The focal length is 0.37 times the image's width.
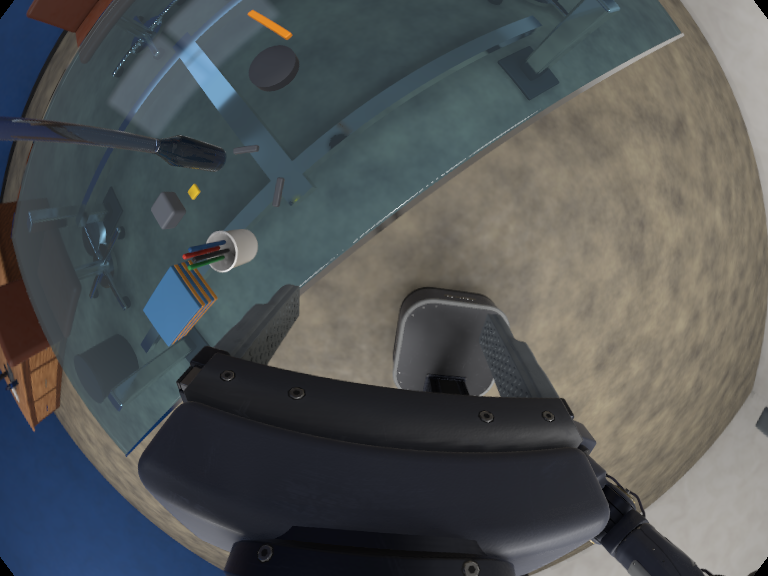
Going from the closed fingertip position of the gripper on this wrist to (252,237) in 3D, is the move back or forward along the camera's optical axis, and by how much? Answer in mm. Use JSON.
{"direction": "forward", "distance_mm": 375}

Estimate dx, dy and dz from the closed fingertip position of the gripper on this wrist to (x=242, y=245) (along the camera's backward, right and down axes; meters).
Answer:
(-0.328, -0.276, -0.097)

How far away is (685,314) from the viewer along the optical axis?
1.300 m

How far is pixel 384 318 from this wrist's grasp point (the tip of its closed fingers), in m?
1.231

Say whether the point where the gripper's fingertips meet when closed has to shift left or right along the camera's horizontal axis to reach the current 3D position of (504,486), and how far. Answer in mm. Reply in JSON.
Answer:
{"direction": "right", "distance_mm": 21}

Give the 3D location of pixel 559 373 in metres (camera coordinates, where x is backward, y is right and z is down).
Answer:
(-1.439, 1.069, 0.521)

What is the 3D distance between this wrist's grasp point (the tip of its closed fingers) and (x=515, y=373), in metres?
0.077

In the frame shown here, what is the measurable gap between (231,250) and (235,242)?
11.4 centimetres

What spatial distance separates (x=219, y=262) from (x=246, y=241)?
0.073 m

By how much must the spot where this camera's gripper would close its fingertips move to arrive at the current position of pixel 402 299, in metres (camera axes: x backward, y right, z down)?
(-1.194, 0.084, 0.040)

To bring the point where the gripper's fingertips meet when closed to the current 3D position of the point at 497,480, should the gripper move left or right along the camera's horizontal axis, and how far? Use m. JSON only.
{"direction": "right", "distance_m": 0.020}

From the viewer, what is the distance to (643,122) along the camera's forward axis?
1004 millimetres

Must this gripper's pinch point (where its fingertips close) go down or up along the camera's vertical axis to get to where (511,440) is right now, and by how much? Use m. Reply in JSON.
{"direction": "down", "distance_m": 0.023}

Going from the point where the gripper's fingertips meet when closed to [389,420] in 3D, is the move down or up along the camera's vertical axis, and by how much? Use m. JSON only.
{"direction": "down", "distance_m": 0.016}

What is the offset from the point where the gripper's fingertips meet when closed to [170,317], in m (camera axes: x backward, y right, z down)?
(-0.366, -0.506, 0.054)

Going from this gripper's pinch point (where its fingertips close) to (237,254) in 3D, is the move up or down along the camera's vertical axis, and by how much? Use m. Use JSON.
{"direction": "up", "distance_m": 0.077}

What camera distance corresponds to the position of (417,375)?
3.872 feet

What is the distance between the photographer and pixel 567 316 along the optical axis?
4.412 ft

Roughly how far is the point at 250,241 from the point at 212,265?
0.303 ft

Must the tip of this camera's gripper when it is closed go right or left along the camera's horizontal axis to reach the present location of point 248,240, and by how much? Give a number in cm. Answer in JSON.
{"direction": "left", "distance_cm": 27.7}
